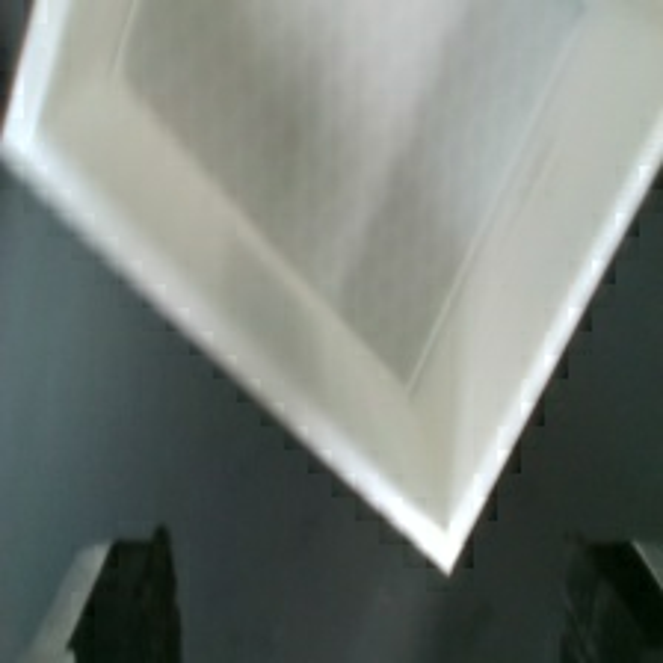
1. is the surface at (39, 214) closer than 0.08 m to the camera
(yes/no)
no
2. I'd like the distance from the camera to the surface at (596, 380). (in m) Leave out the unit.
0.155
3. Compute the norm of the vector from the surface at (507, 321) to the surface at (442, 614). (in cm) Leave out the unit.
8.2
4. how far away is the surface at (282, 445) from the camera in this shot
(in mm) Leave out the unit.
149
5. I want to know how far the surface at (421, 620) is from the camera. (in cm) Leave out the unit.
17.2
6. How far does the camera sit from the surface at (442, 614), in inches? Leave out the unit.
6.8
